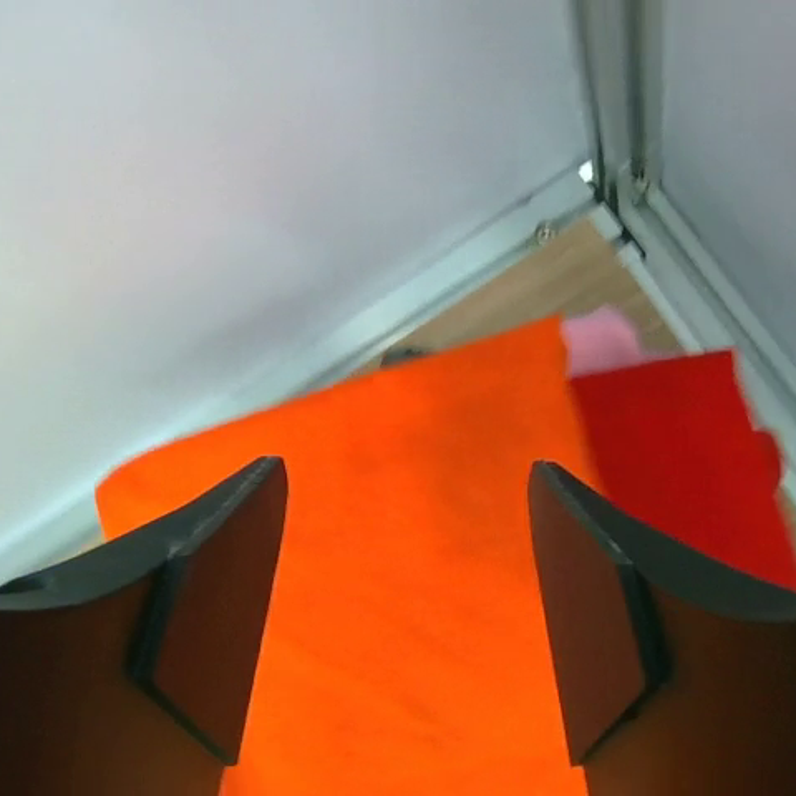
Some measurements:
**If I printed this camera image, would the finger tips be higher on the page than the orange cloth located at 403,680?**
yes

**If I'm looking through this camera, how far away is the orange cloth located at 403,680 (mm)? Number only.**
247

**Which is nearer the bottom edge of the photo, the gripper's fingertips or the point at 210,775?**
the point at 210,775

